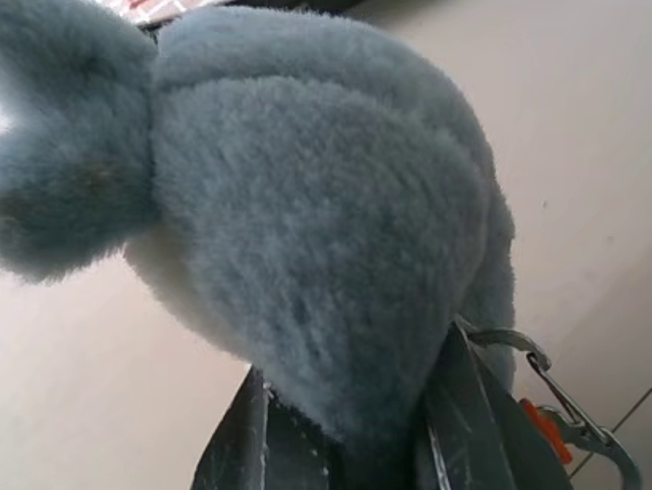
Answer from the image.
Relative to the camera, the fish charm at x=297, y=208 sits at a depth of 6.3 cm.
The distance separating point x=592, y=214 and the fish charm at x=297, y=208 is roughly 11.5 cm.
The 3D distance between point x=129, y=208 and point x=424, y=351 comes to 3.5 cm.
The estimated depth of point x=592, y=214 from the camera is 15.6 cm.
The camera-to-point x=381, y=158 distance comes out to 6.8 cm.
